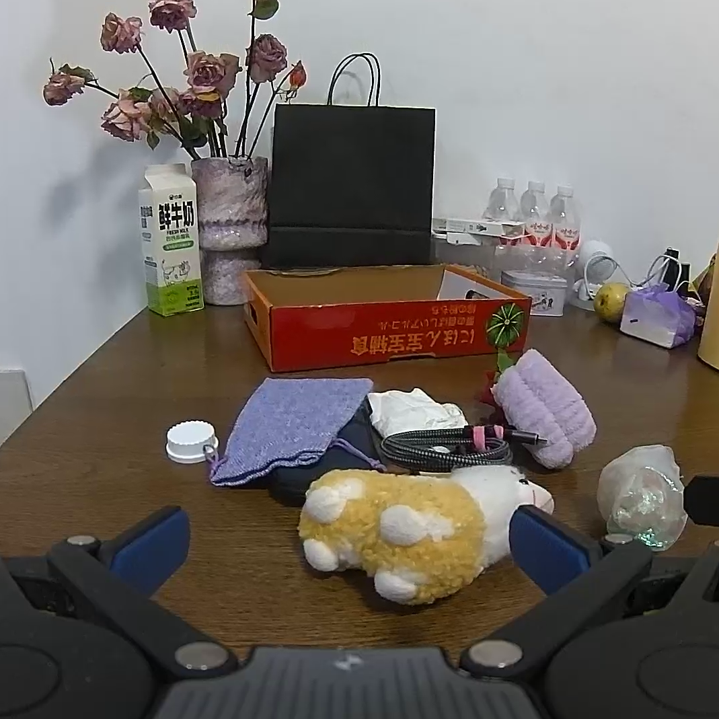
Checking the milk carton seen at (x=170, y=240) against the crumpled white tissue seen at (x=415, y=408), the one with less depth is the crumpled white tissue.
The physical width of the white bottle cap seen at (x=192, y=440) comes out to 0.040 meters.
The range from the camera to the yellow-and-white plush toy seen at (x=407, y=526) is 0.213 meters.
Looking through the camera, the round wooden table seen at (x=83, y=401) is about 0.455 meters away.
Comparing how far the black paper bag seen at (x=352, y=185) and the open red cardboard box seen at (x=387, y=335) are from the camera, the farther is the black paper bag.
